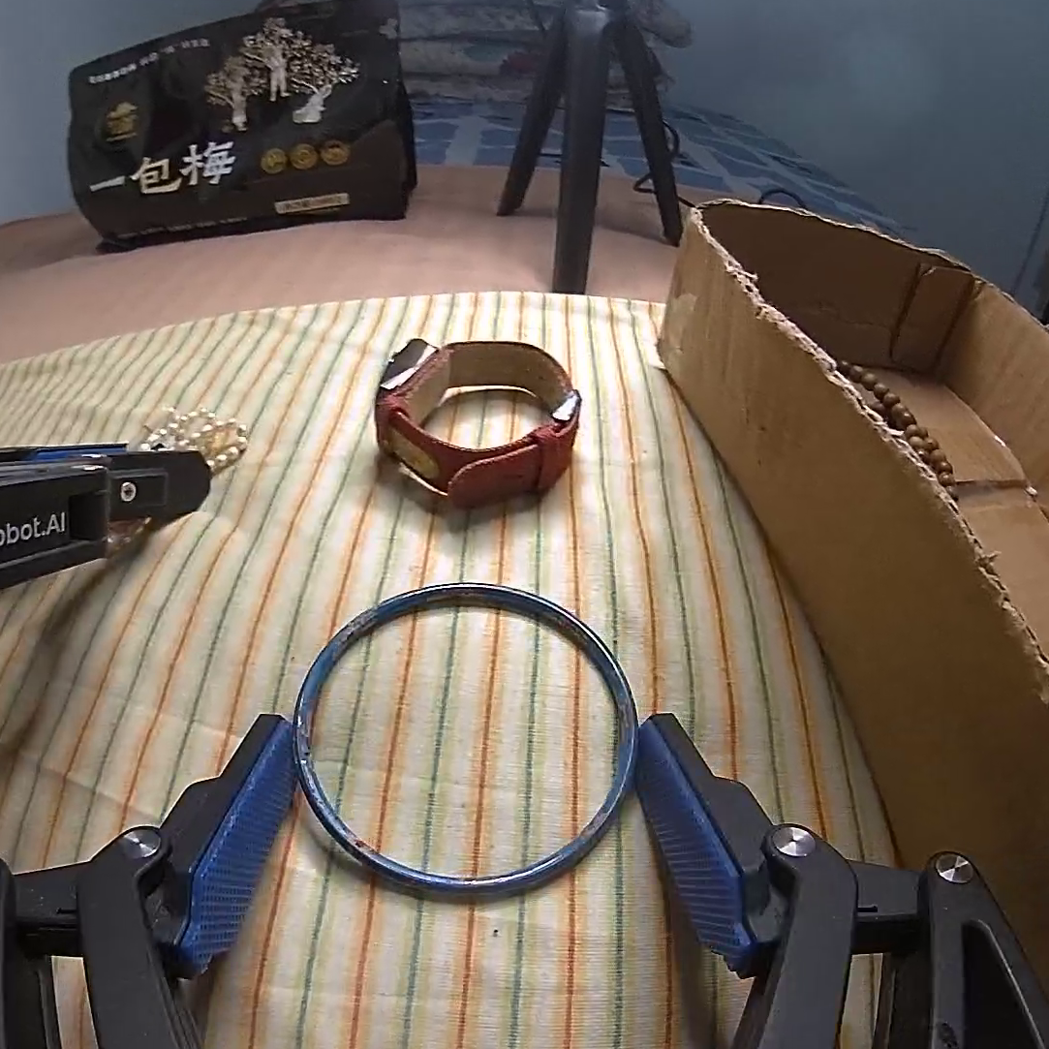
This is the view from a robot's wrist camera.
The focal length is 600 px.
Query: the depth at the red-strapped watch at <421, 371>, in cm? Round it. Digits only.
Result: 16
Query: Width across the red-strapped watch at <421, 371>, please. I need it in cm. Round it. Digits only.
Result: 5
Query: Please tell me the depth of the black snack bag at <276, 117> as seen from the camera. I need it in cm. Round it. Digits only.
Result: 26
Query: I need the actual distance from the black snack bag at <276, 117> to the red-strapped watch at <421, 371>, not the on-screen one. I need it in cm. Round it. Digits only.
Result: 25
